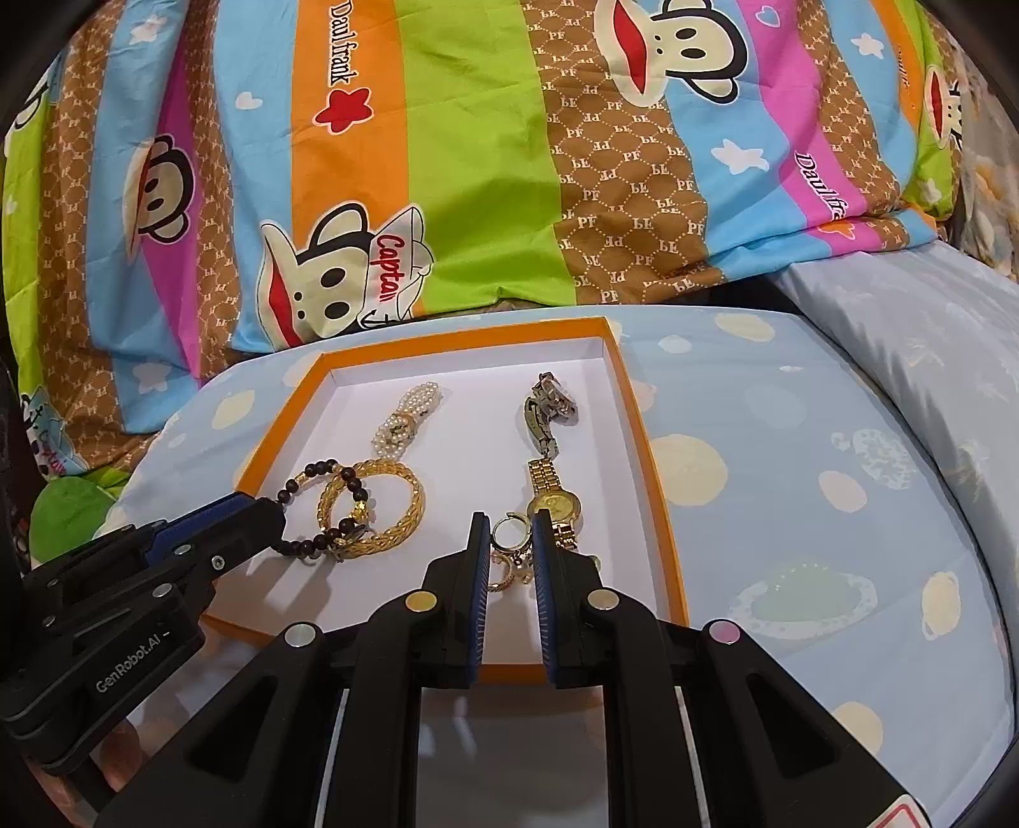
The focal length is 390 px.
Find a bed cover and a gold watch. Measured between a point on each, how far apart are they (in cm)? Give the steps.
Bed cover: pixel (797, 481), depth ≈ 15.9 cm
Gold watch: pixel (549, 495), depth ≈ 17.0 cm
Gap across the image ≈ 12.7 cm
Depth gap = 17.0 - 15.9 = 1.1 cm
Total distance = √(gap across the image² + depth gap²) = √(12.7² + 1.1²) = 12.7 cm
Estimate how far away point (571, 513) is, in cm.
15.9
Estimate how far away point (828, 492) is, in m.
0.149
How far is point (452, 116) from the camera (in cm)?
31.0
